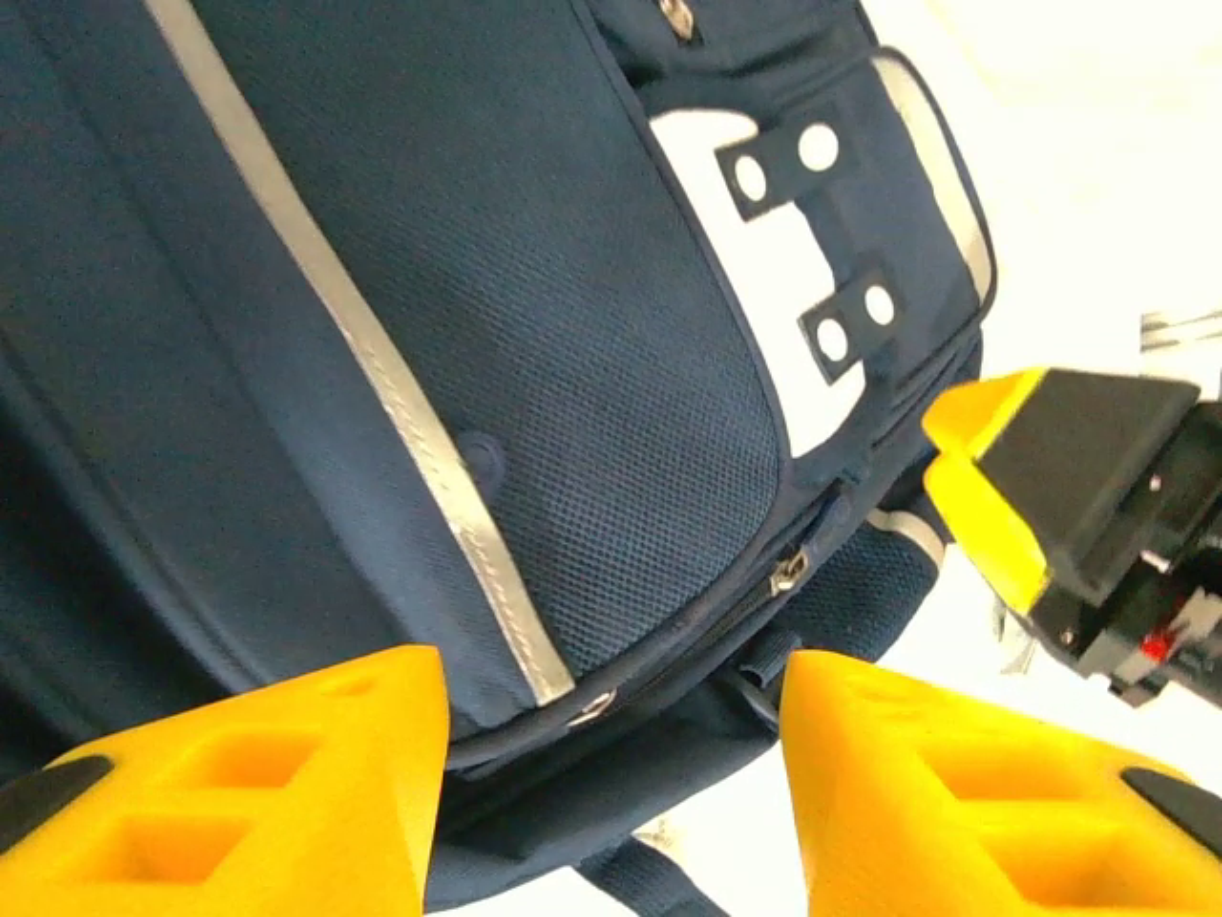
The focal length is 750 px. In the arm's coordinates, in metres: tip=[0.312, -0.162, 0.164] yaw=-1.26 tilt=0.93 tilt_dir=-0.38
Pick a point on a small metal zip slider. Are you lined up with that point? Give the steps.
Small metal zip slider: pixel (684, 27)
Where the gripper would land if it went straight down: (398, 645)
Offset right in the image ≈ 0.092 m
Offset up in the image ≈ 0.189 m
Image right, in the arm's axes = (cos(yaw), sin(yaw)) = (cos(-1.26), sin(-1.26)) = (0.306, -0.952)
Image up, in the arm's axes = (-sin(yaw), cos(yaw)) = (0.952, 0.306)
Move = offset right × image right + offset up × image up = 0.092 × (0.306, -0.952) + 0.189 × (0.952, 0.306) = (0.208, -0.030) m
New position = tip + move = (0.312, -0.162) + (0.208, -0.030) = (0.520, -0.192) m
Distance to move = √(0.208² + (-0.030)²) = 0.210 m
Lined up (within 0.02 m)? 0.210 ≥ 0.02, so no
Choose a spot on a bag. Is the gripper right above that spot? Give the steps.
Bag: pixel (516, 335)
Where the gripper would land if it went straight down: (398, 645)
Offset right in the image ≈ 0.020 m
Offset up in the image ≈ 0.066 m
Image right, in the arm's axes = (cos(yaw), sin(yaw)) = (cos(-1.26), sin(-1.26)) = (0.306, -0.952)
Image up, in the arm's axes = (-sin(yaw), cos(yaw)) = (0.952, 0.306)
Move = offset right × image right + offset up × image up = 0.020 × (0.306, -0.952) + 0.066 × (0.952, 0.306) = (0.069, 0.001) m
New position = tip + move = (0.312, -0.162) + (0.069, 0.001) = (0.381, -0.161) m
Distance to move = √(0.069² + 0.001²) = 0.069 m
Lined up (within 0.02 m)? 0.069 ≥ 0.02, so no
